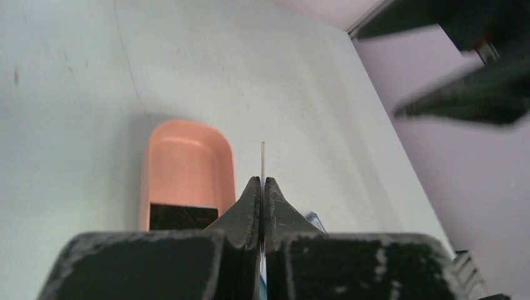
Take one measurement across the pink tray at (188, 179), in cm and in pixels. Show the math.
Real size ≈ 10.8 cm
Edge pixels: (142, 175), (234, 175)
Size in pixels = 234 - 142 = 92 px
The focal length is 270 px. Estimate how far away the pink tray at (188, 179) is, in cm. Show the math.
Distance from the camera = focal length · real size / size in pixels = 270 · 10.8 / 92 = 31.7 cm
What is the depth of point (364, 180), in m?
0.564
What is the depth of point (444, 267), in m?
0.032
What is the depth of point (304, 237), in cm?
3.4
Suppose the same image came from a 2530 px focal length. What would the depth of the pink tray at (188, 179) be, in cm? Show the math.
Distance from the camera = focal length · real size / size in pixels = 2530 · 10.8 / 92 = 297.0 cm
